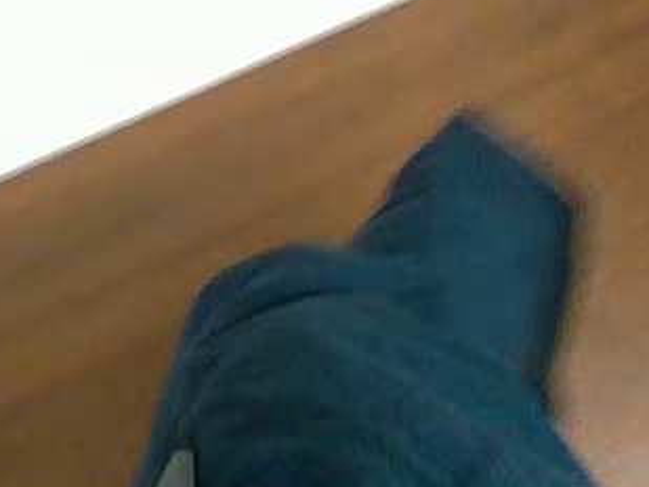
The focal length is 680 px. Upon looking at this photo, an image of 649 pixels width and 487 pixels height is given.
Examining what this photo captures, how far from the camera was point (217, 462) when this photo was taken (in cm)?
8.8

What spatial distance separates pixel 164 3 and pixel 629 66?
0.316m

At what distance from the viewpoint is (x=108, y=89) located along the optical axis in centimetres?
43.1

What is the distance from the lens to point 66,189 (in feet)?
1.447

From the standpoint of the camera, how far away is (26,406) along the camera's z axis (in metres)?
0.384

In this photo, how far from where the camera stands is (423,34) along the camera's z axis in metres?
0.502

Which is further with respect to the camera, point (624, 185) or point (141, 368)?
point (624, 185)

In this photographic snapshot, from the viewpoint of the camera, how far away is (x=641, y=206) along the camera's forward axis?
1.491 ft

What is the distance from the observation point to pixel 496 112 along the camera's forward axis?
0.478 metres

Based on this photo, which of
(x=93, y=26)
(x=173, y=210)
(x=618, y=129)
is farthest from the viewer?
(x=618, y=129)

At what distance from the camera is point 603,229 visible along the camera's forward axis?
0.447 metres

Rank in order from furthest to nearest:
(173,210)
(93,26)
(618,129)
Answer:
(618,129) > (173,210) > (93,26)

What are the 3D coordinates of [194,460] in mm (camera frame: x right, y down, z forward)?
(-17, 28, 86)

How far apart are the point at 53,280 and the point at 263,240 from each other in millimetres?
137

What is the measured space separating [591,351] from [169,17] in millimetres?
317

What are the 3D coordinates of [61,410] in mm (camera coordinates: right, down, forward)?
(-155, 99, 384)

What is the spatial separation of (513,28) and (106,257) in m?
0.327

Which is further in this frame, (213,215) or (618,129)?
(618,129)

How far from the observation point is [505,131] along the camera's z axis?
47.2cm

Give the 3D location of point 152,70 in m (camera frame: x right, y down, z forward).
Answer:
(-0.114, -0.115, 0.440)

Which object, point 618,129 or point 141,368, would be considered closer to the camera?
point 141,368
